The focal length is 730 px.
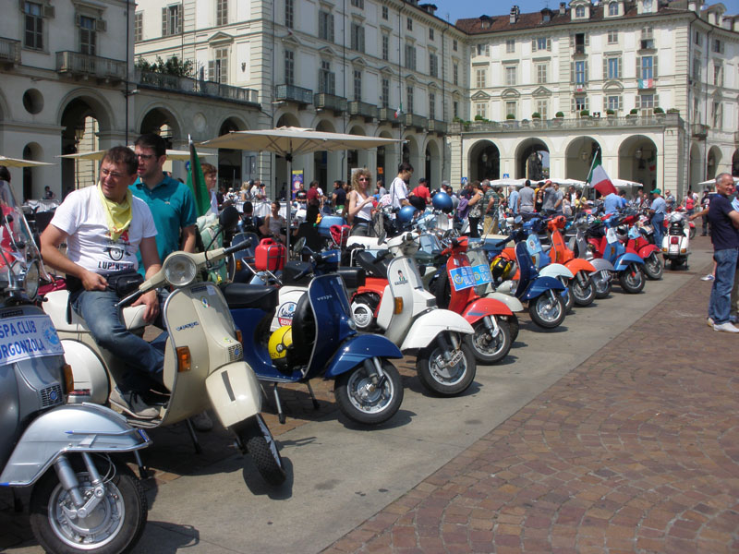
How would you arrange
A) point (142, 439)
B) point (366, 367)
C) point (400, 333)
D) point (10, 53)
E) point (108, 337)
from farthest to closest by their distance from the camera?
point (10, 53) → point (400, 333) → point (366, 367) → point (108, 337) → point (142, 439)

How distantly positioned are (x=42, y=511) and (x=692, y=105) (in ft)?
209

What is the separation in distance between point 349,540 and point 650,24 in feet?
205

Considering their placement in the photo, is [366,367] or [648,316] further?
[648,316]

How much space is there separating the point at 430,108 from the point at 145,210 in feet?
179

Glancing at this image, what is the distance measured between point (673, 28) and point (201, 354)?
6198cm

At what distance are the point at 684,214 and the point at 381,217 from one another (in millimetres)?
8200

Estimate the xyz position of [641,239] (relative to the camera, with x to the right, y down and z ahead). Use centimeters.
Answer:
(469, -65, 1260)

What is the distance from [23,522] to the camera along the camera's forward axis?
3.46m

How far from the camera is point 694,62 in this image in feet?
193

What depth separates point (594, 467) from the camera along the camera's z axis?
4113 mm

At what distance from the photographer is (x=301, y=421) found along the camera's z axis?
5.05m

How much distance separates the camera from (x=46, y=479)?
2.86 metres

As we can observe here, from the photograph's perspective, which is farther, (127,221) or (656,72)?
(656,72)

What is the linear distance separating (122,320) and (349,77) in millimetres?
44599

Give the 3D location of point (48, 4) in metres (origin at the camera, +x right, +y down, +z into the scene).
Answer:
(-12.34, -10.49, 28.08)

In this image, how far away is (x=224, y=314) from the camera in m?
4.00

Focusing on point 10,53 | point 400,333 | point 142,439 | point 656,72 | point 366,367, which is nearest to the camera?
point 142,439

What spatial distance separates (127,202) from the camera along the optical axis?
4.14 metres

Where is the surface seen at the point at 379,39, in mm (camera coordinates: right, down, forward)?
(658, -16136, 49562)

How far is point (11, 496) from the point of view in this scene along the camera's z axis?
379 centimetres

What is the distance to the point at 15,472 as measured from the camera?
9.30ft
